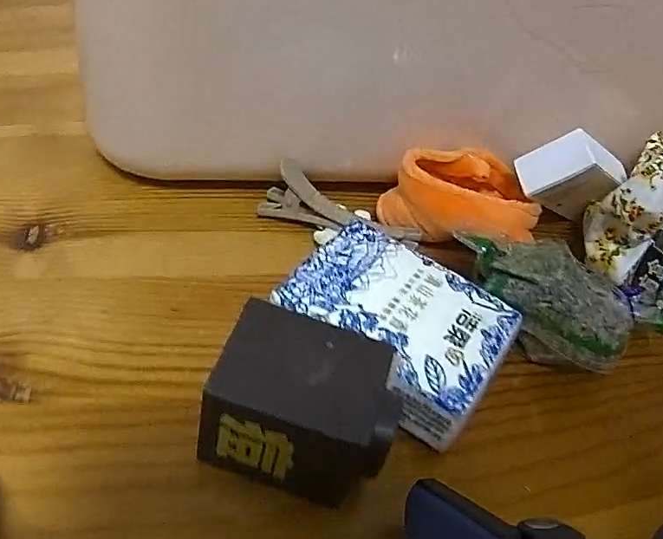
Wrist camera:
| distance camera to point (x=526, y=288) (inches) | 7.5 |
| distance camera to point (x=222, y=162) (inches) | 8.8 |
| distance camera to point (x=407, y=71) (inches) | 8.2 |
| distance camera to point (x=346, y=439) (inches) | 5.4 |
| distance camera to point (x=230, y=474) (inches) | 6.2 |
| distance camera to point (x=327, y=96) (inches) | 8.3 |
